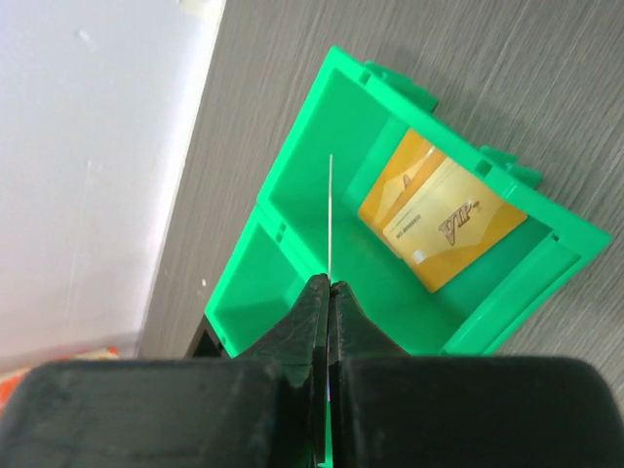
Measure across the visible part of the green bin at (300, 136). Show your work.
Physical size ≈ 18.6 cm
Edge pixels: (261, 188), (528, 319)
Apparent size = √((528 - 261)² + (319 - 188)²) = 297 px
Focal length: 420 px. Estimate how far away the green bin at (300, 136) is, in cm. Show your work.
Distance from the camera = focal length × physical size / apparent size = 420 × 18.6 / 297 = 26.3 cm
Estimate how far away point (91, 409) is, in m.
0.032
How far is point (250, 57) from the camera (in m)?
0.421
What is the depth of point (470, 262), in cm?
27.4
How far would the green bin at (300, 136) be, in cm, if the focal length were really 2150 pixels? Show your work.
Distance from the camera = focal length × physical size / apparent size = 2150 × 18.6 / 297 = 134.6 cm
